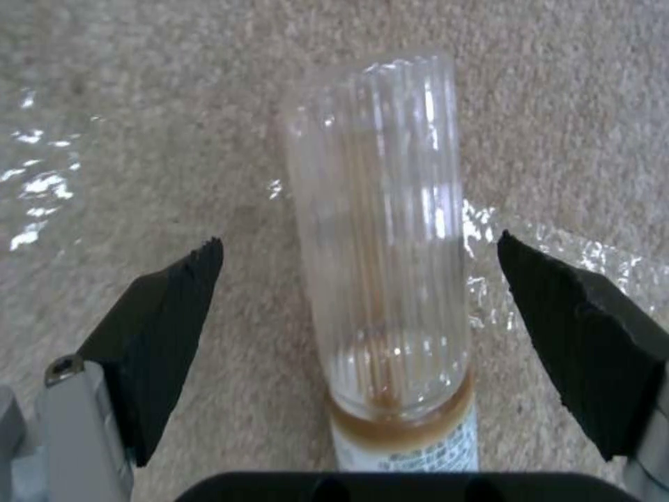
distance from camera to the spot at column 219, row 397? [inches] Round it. 6 in
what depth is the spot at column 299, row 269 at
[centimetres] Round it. 14 cm
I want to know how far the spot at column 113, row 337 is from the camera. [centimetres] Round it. 8 cm
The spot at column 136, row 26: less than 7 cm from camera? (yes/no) no
